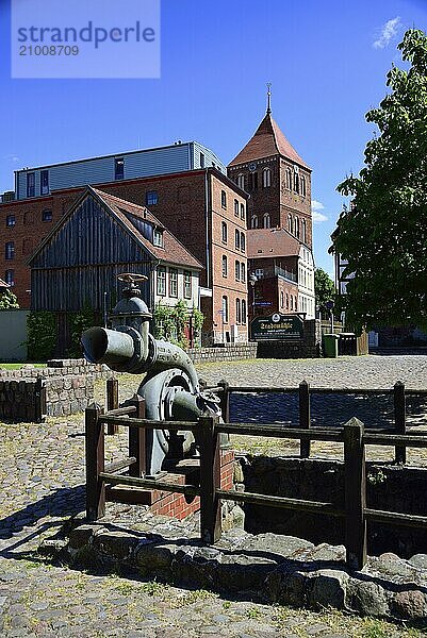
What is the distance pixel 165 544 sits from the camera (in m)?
4.94

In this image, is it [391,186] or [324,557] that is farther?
[391,186]

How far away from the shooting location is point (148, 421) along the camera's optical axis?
18.3ft

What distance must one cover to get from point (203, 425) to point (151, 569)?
1.19 metres

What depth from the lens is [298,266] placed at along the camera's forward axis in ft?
231

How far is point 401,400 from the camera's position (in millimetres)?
8336

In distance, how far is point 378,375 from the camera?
877 inches

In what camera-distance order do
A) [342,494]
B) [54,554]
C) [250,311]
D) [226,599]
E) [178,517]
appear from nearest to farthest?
1. [226,599]
2. [54,554]
3. [178,517]
4. [342,494]
5. [250,311]

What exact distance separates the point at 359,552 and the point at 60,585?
2.23 meters

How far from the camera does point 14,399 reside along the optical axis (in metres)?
13.0

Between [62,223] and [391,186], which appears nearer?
[391,186]

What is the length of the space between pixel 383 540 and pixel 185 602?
4.25m

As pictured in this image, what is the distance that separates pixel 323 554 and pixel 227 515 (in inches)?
112

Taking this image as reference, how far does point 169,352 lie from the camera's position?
687cm

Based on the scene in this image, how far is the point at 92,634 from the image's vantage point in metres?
3.90

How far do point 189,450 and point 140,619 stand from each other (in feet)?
10.1

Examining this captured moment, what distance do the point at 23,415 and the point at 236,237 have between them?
120 feet

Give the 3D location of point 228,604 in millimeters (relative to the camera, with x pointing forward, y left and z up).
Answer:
(4344, -104, -1991)

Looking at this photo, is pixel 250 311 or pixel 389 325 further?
pixel 250 311

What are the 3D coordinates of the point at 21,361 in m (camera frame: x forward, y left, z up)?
(36.38, 11.18, -2.45)

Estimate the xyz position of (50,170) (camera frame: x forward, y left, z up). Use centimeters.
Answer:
(5534, 1445, 1318)

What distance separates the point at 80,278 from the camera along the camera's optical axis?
37.0 meters

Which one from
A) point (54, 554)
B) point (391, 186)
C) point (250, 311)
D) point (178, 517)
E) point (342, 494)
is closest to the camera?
point (54, 554)
